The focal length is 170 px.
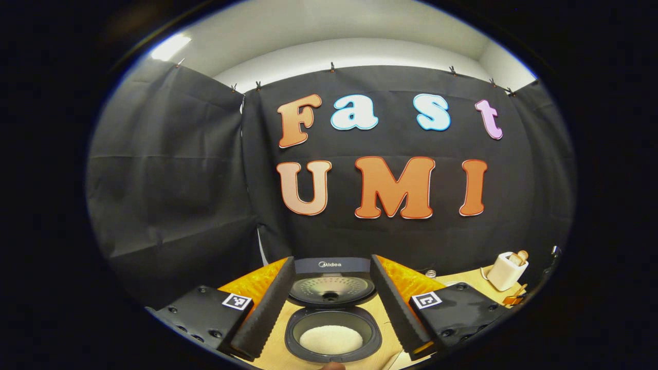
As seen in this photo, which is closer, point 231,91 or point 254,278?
point 254,278

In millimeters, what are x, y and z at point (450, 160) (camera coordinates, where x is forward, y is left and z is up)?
(566, -532, 132)

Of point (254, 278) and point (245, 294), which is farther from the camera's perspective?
point (254, 278)

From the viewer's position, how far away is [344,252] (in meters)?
0.812

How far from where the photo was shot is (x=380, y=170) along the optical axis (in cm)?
70.4

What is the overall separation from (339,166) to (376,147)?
0.202m

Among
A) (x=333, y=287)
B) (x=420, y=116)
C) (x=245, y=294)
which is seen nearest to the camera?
(x=245, y=294)

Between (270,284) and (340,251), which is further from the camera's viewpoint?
(340,251)

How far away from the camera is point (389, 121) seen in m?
0.678

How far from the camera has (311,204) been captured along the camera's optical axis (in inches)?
34.61

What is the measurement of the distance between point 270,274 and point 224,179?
89.3cm

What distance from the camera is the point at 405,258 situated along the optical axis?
0.660m

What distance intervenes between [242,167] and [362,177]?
2.521ft

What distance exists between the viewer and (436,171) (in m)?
0.598

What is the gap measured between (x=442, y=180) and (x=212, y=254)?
45.58 inches

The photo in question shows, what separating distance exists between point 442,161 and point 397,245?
48.4 centimetres

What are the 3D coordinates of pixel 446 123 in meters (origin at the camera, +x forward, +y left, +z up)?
(0.560, -0.547, 0.334)

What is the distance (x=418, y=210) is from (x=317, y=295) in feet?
1.829

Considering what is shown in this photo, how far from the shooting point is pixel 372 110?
0.706m

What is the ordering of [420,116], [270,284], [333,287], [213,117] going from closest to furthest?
[270,284], [333,287], [420,116], [213,117]

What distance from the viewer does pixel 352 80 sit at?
741 millimetres

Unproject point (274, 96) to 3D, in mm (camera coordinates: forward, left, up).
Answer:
(926, 373, 699)

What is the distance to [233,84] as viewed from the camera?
878 millimetres
